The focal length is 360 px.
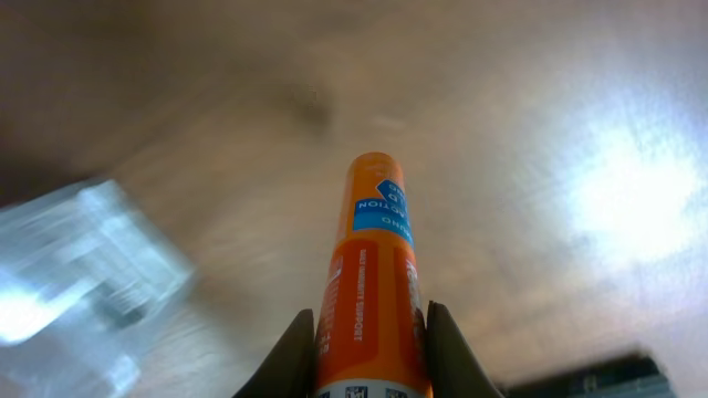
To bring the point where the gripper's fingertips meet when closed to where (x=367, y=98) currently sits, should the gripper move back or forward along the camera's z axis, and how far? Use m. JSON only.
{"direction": "forward", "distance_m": 0.131}

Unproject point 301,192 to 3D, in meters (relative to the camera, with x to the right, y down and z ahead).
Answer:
(-0.035, -0.003, 0.259)

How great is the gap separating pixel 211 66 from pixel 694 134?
29.7 centimetres

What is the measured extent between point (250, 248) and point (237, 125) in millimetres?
98

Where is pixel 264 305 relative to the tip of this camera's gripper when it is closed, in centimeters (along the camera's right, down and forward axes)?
(-7.3, 5.8, 21.2)

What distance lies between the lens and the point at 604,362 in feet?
0.944

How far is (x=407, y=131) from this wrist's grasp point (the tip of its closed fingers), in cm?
16.1

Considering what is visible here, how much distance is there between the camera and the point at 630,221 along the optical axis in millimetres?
237

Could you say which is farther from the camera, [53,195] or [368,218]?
[53,195]

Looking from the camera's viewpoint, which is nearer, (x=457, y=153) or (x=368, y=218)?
(x=368, y=218)

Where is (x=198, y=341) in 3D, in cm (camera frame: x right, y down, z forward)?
(-14.3, 13.5, 33.6)

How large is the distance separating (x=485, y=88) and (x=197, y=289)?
27.4cm

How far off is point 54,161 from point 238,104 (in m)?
0.162

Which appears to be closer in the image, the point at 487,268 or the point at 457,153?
the point at 457,153

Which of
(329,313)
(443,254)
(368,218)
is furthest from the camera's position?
(443,254)

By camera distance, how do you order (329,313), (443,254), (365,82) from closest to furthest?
(329,313), (365,82), (443,254)

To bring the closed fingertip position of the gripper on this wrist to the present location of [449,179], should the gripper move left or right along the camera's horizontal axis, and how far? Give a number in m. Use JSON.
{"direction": "right", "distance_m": 0.066}

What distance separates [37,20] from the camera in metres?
0.232

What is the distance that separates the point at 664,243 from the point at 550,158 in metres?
0.103

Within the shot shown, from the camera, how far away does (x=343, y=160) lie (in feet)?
0.802

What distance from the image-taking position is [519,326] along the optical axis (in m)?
0.283

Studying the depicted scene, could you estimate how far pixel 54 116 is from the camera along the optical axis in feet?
0.849

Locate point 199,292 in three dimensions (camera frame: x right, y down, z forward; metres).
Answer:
(-0.131, 0.082, 0.311)

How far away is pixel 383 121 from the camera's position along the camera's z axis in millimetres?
230

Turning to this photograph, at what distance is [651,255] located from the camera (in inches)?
9.65

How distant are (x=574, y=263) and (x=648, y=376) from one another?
11.6 cm

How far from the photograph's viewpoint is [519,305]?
0.902ft
